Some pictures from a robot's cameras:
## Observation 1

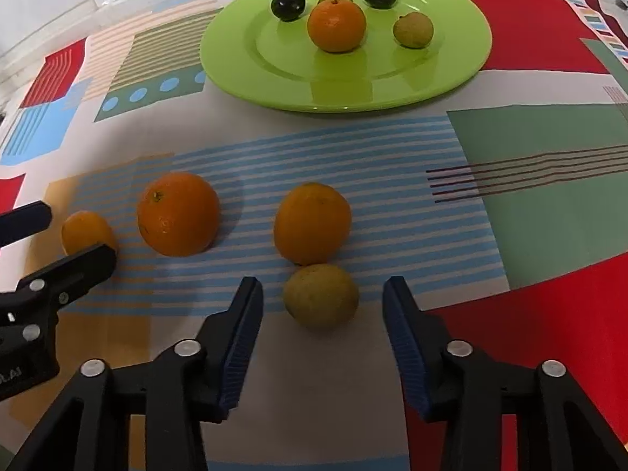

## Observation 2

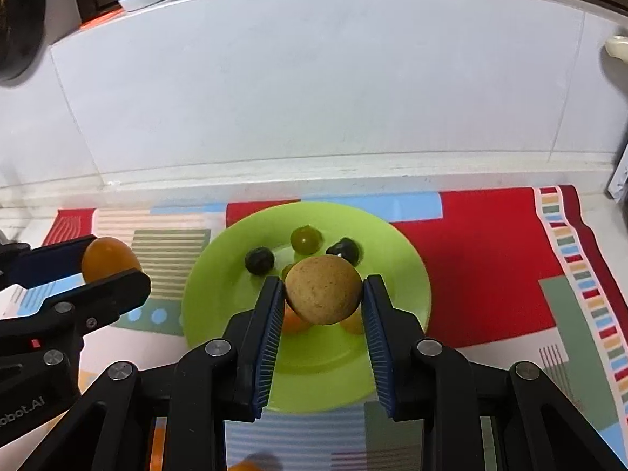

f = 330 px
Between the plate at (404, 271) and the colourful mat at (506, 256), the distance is 11.8 centimetres.
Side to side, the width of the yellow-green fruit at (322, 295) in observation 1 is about 2.8 centimetres.
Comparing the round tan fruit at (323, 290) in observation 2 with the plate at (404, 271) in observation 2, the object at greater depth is the plate.
